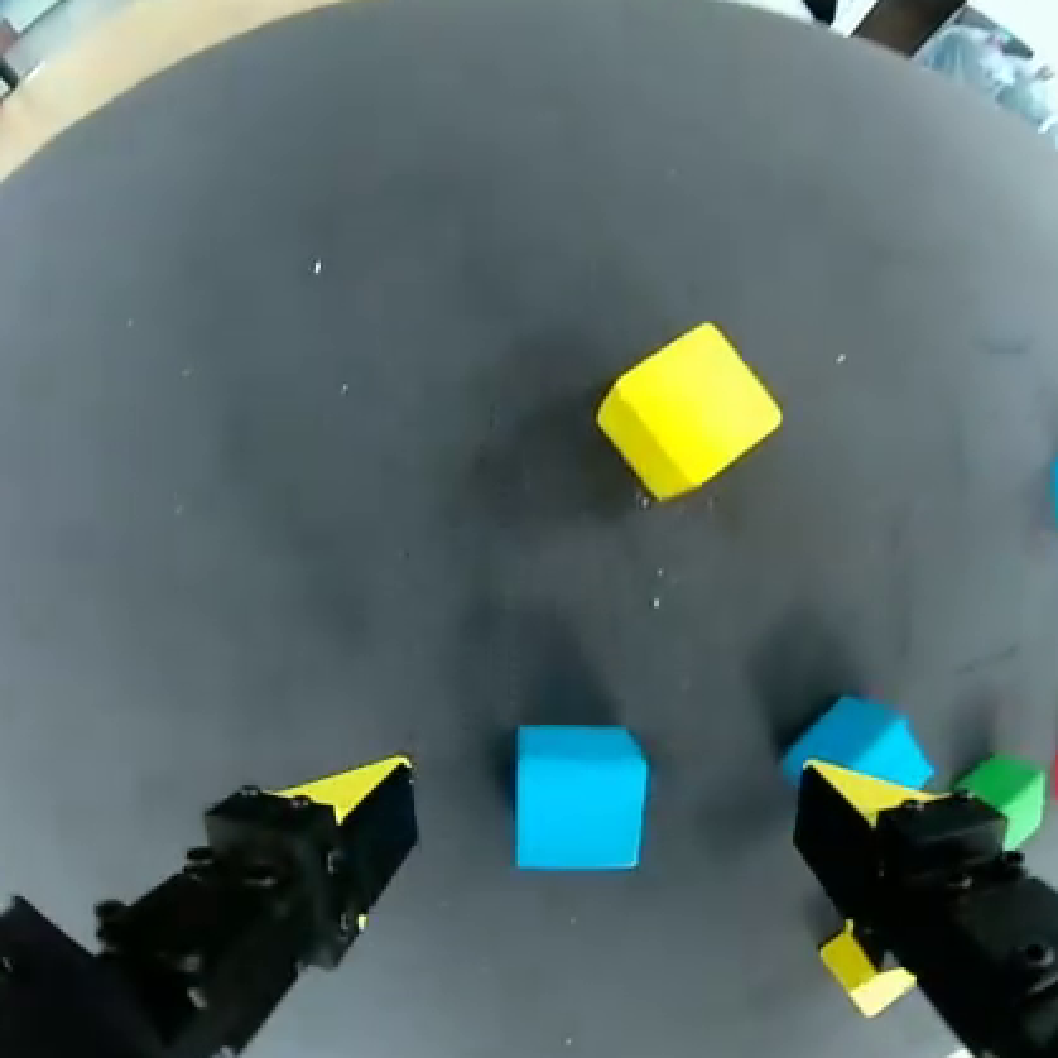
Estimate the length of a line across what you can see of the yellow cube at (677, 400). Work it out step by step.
Real size ≈ 3.0 cm
Edge pixels: (645, 358), (726, 465)
Size in the image = sqrt((726 - 645)^2 + (465 - 358)^2) = 134 px
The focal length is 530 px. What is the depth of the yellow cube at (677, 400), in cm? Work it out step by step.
Depth = focal length * real size / size in the image = 530 * 3.0 / 134 = 11.9 cm
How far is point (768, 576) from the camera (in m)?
0.150
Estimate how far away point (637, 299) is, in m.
0.140
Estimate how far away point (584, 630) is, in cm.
14.2
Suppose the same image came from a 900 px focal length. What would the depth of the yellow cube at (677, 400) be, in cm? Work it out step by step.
Depth = focal length * real size / size in the image = 900 * 3.0 / 134 = 20.1 cm
